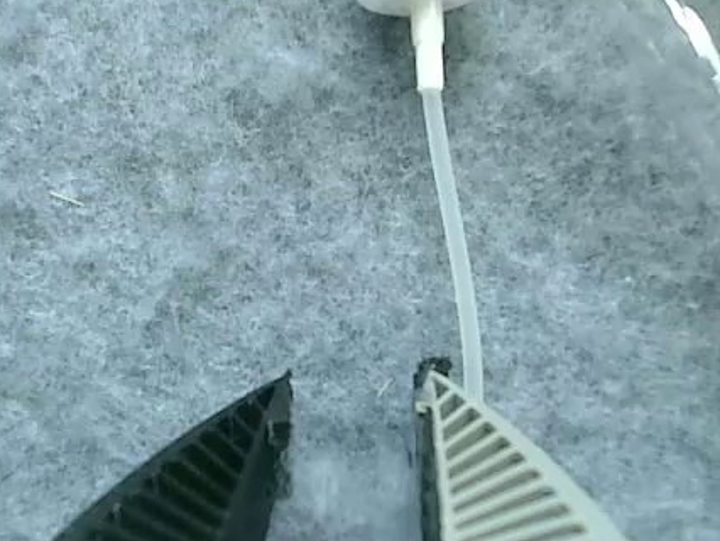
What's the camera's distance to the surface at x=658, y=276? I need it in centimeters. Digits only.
13
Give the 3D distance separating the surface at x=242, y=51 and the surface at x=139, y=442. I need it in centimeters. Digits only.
7
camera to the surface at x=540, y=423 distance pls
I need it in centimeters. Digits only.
13
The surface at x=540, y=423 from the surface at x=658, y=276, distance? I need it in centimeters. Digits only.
3
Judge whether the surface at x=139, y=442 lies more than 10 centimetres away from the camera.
yep
